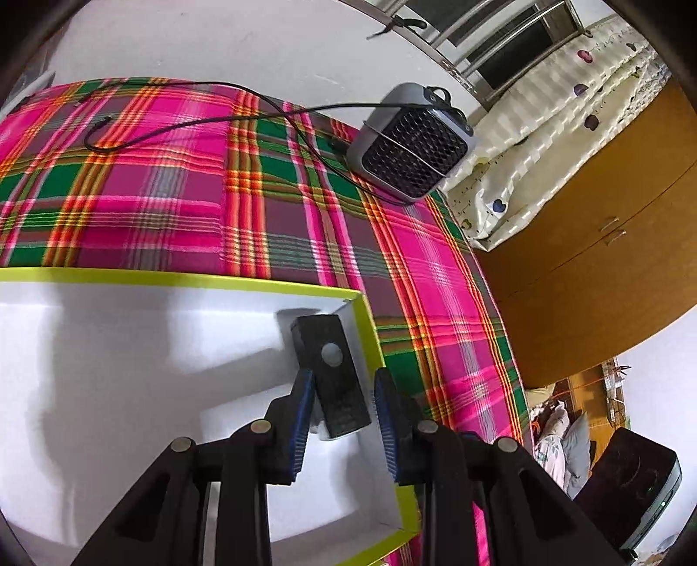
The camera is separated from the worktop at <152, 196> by 14.2 cm.
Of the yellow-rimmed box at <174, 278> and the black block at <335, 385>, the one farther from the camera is the black block.
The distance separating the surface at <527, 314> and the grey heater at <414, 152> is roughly 89.9 cm.
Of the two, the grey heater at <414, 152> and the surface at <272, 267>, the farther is the grey heater at <414, 152>.
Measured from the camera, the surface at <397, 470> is 6.7 cm away.
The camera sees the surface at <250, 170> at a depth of 20.3 cm.
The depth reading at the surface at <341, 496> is 13.0 cm.
